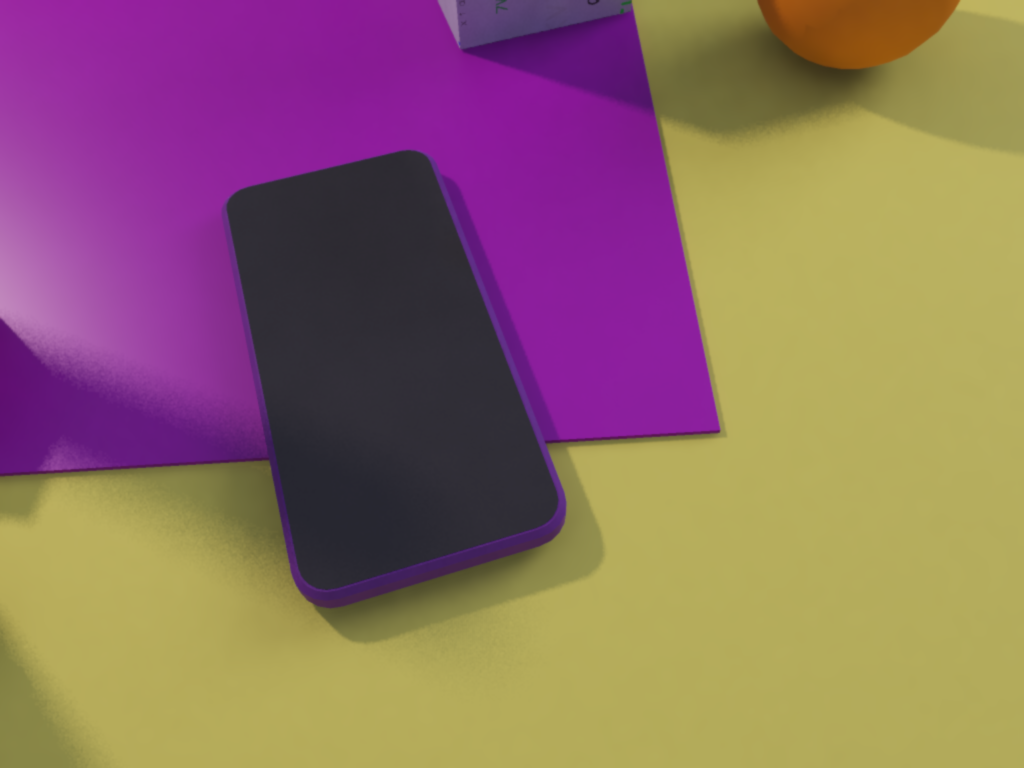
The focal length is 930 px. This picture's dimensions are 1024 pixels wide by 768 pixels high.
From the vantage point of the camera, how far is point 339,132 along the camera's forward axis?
31.4cm

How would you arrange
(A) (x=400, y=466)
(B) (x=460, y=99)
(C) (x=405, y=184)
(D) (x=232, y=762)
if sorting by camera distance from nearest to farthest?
(D) (x=232, y=762)
(A) (x=400, y=466)
(C) (x=405, y=184)
(B) (x=460, y=99)

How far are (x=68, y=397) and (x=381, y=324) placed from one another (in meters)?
0.088

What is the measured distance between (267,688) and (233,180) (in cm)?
16.6

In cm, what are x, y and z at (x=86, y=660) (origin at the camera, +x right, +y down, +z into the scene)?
(-9.9, 6.5, 21.8)

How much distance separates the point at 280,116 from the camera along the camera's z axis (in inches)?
12.56

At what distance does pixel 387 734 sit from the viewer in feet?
0.679

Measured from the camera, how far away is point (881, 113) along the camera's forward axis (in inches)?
12.37

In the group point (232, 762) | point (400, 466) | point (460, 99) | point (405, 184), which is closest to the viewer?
point (232, 762)

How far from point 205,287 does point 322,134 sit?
0.233ft

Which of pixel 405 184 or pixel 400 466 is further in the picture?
pixel 405 184

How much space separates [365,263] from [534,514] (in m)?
0.094

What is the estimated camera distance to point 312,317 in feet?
0.853

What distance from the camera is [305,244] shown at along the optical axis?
0.903 feet

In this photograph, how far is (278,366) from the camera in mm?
251

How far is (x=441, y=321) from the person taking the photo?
25.8 centimetres

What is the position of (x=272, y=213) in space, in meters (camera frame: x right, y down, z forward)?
(-0.072, -0.052, 0.282)

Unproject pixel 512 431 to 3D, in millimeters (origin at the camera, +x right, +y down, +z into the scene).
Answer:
(0, 12, 238)

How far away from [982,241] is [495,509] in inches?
6.80

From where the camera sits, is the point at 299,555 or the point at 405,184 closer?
the point at 299,555

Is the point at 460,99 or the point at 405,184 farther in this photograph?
the point at 460,99

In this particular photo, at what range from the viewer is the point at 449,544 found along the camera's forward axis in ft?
0.725

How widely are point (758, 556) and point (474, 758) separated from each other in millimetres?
83
